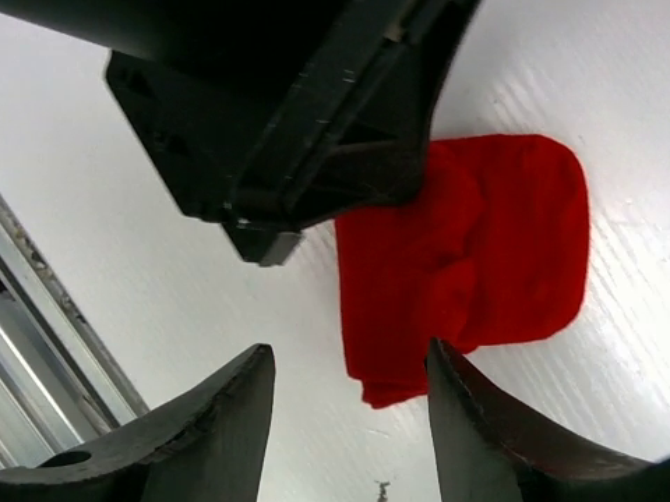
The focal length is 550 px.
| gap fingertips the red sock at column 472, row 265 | 6.3 centimeters |
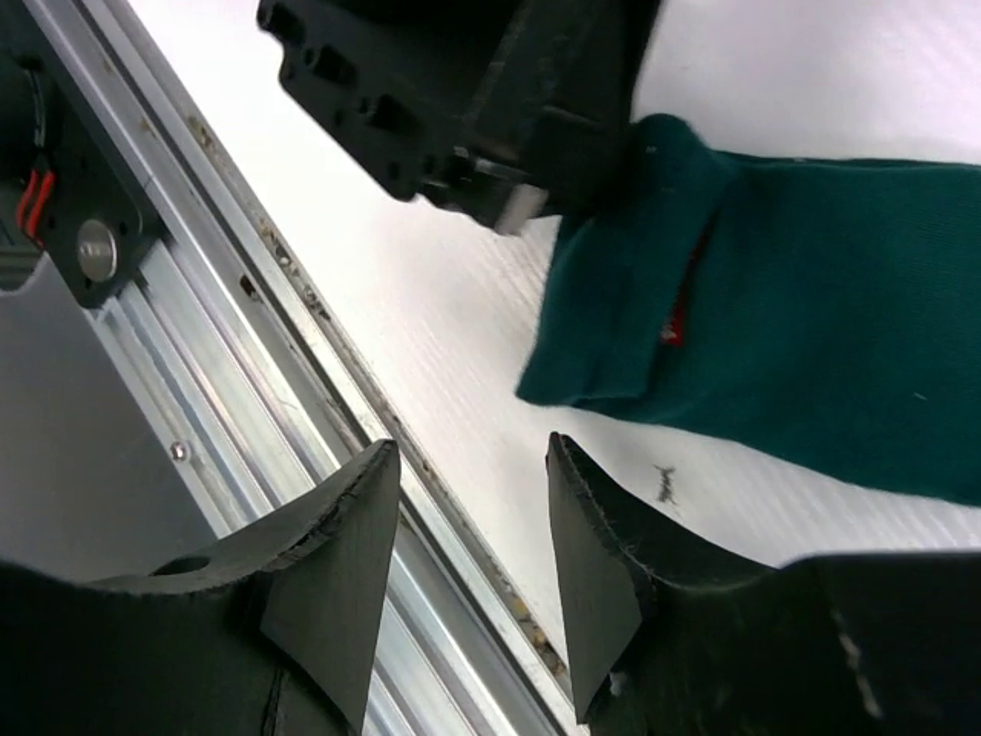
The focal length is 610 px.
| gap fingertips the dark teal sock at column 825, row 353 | 9.7 centimeters |
